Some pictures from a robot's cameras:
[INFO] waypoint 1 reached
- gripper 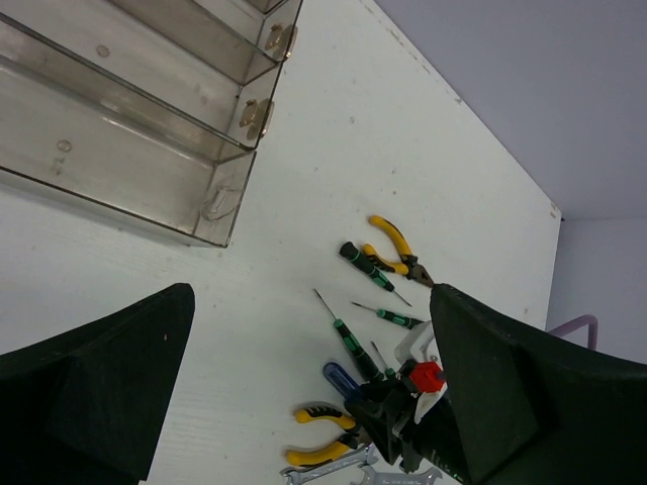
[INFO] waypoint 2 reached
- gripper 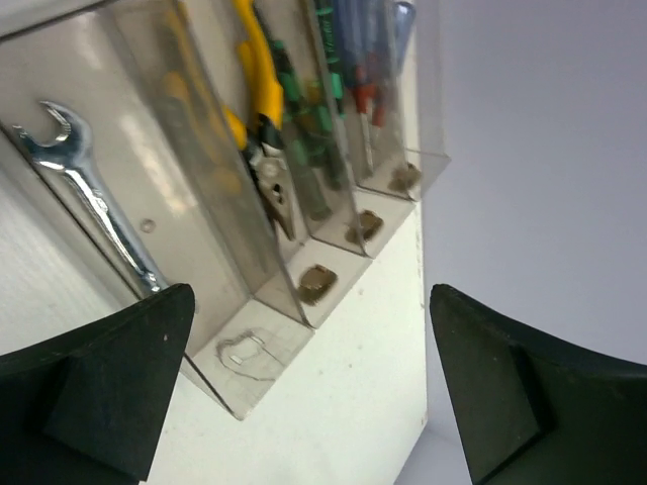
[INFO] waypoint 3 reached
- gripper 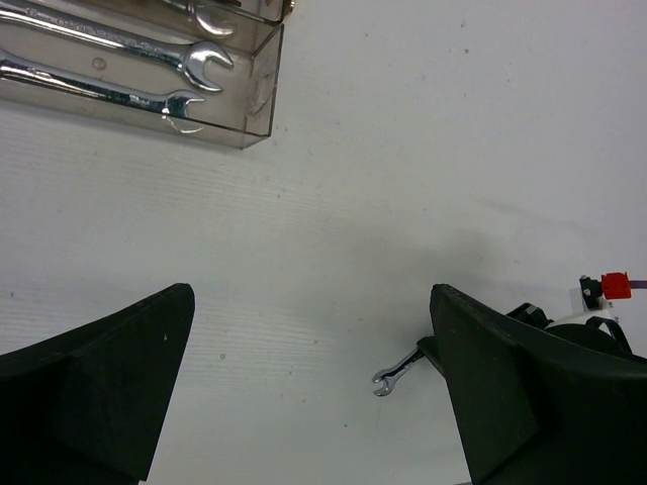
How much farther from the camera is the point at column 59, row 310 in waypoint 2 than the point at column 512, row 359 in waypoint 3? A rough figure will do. 12 centimetres
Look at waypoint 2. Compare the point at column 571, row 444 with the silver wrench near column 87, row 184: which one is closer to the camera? the point at column 571, row 444
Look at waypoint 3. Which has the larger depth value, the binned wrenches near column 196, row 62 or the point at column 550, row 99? the point at column 550, row 99
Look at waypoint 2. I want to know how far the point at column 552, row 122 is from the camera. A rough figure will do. 39 centimetres
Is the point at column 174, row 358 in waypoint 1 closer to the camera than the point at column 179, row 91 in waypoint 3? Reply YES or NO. YES
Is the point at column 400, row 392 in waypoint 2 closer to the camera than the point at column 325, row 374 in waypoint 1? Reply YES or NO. NO
